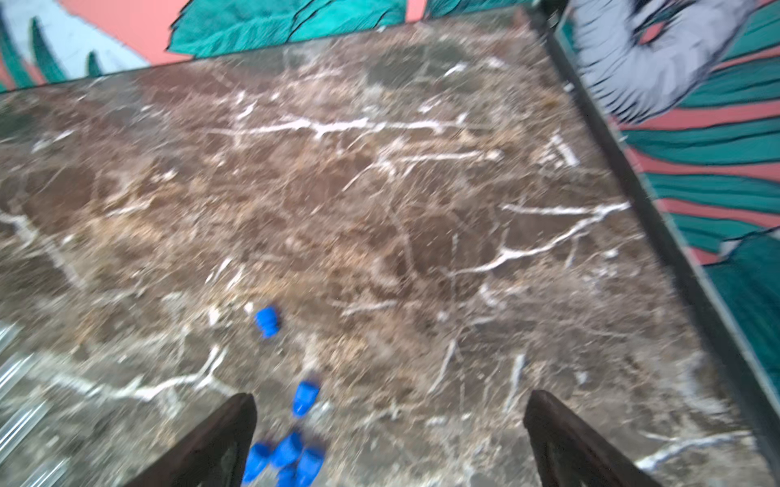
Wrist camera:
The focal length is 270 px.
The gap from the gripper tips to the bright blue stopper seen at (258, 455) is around 16.0cm.
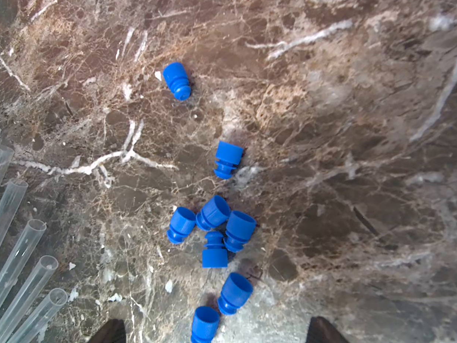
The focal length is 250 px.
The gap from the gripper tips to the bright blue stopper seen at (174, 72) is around 14.6cm.
